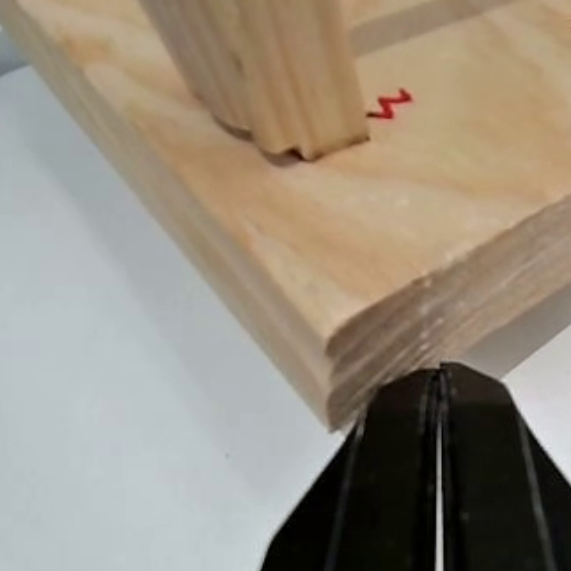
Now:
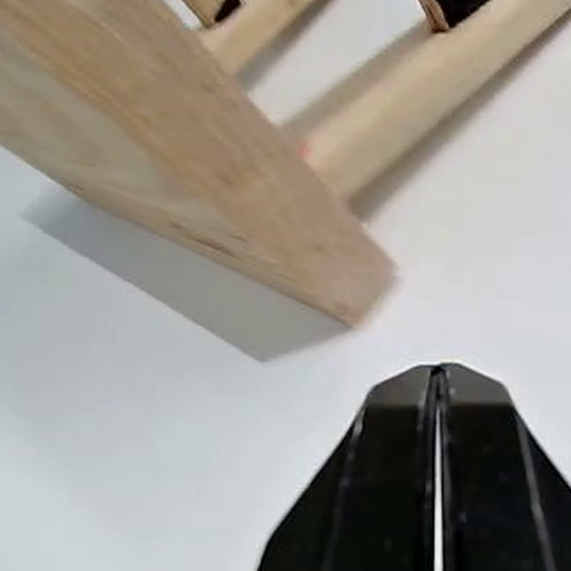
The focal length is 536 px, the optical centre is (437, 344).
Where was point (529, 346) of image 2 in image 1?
out of view
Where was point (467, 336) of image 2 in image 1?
out of view
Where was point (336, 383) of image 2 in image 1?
hidden
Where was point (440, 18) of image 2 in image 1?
moved
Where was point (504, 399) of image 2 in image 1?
on the gripper
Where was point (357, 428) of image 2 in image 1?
on the gripper
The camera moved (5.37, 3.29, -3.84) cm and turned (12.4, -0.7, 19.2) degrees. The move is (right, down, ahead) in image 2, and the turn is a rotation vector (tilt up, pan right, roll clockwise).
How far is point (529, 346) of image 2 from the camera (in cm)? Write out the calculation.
Same point in image 1: out of view, so can't triangulate
Depth ≈ 14.6 cm
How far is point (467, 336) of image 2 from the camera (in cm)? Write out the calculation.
Same point in image 1: out of view, so can't triangulate
Depth ≈ 15.5 cm
